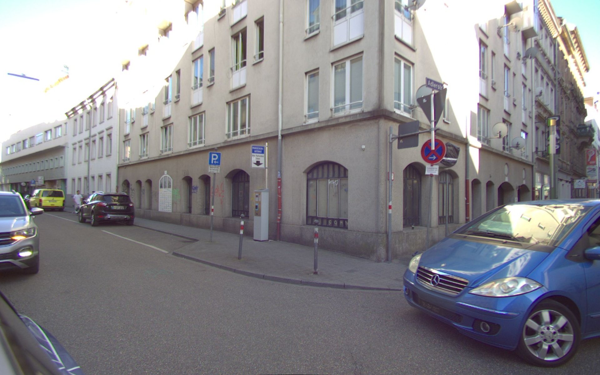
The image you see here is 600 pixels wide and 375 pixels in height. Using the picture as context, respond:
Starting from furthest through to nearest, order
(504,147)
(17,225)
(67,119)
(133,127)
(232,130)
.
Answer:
(67,119)
(133,127)
(504,147)
(232,130)
(17,225)

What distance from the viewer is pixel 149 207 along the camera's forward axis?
19310 mm

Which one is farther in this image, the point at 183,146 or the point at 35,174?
the point at 35,174

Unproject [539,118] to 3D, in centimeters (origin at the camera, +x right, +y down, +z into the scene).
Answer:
(1519, -408, 1940)

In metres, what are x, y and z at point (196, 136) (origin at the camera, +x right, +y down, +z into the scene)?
(-5.17, -2.56, 16.28)

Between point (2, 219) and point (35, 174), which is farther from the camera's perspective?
point (35, 174)

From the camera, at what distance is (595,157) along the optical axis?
36198mm

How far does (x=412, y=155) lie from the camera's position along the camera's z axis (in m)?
8.51

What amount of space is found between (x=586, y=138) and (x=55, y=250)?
140ft

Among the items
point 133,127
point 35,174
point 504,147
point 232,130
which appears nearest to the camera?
point 232,130

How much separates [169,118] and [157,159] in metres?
2.40

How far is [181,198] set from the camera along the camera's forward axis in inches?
611

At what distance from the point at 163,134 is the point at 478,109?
50.8 feet

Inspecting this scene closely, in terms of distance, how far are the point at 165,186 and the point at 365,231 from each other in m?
12.5

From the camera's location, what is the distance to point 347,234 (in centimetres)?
832

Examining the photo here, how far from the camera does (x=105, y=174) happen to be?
81.9 feet

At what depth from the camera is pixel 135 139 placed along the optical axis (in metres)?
20.5

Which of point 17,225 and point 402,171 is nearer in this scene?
point 17,225

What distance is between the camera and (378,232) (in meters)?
7.69

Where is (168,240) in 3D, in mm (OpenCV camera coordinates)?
(-4576, 1904, 11288)

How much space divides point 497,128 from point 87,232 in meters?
17.4

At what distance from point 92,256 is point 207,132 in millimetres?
7302

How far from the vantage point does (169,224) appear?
16.3 meters
